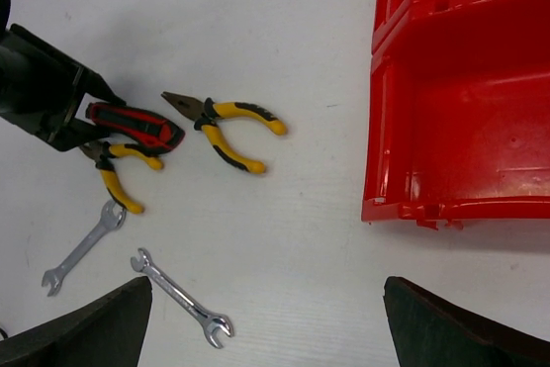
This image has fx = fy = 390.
Question: On a mirror-reversed display of this view, which side of the yellow-handled pliers at (208, 112) would the yellow-black pliers at (100, 151) show up on, left or right?
Answer: right

Question: Relative to the gripper, which way, right or left in the camera view, is the yellow-black pliers at (100, 151)'s sideways misalignment?
Answer: left

Question: If the right side of the image is trimmed away right up to the gripper, is the wrench at (212, 321) removed?
Answer: no

